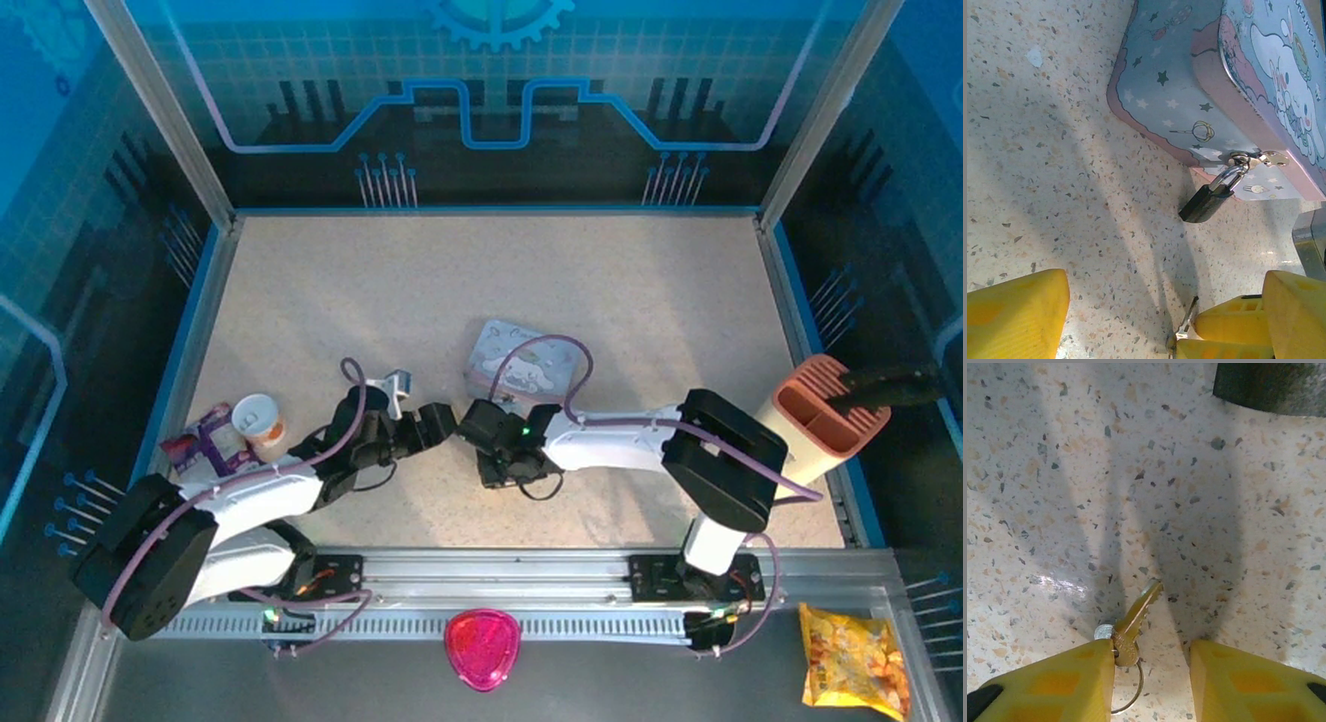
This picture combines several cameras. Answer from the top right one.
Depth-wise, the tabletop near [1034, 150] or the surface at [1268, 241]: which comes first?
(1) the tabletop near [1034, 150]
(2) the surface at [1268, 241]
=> 1
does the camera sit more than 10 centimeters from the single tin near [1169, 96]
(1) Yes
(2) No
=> 1
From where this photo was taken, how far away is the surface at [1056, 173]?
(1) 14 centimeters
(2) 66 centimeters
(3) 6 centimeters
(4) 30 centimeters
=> 1
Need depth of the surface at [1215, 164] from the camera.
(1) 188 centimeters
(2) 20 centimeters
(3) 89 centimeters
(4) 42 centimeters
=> 2
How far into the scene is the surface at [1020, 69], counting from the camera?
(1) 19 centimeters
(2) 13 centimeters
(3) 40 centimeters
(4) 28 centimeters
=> 2
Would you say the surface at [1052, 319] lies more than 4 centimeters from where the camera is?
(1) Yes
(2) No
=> 1
